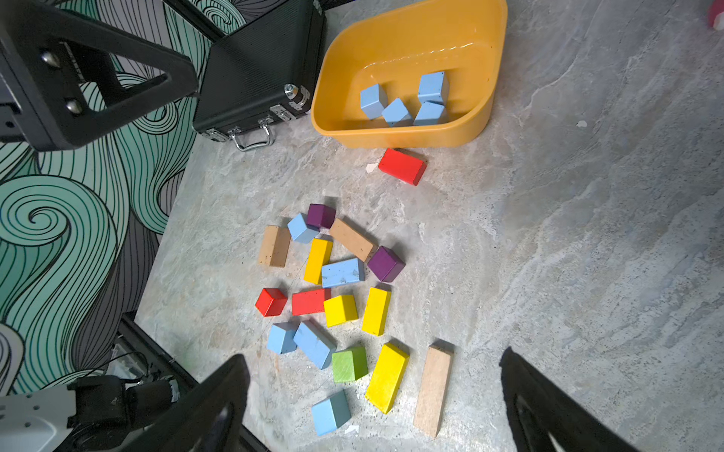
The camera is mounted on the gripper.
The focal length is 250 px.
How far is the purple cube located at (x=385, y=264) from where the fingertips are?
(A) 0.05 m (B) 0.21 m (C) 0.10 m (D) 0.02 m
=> (B) 0.21 m
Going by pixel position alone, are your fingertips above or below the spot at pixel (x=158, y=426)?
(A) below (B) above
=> (B) above
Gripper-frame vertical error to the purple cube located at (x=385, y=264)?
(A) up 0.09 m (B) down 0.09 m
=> (B) down 0.09 m
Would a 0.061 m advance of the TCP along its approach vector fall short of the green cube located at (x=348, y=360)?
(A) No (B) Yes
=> (B) Yes
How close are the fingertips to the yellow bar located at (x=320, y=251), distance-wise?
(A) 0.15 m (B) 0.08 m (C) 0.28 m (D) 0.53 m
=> (C) 0.28 m
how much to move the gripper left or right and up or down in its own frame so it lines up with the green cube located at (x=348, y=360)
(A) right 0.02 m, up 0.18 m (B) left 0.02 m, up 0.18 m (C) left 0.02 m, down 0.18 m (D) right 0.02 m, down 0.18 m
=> (C) left 0.02 m, down 0.18 m
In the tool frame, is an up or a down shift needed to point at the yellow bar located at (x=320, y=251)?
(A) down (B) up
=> (A) down
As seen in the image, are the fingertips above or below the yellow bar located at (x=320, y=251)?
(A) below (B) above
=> (A) below
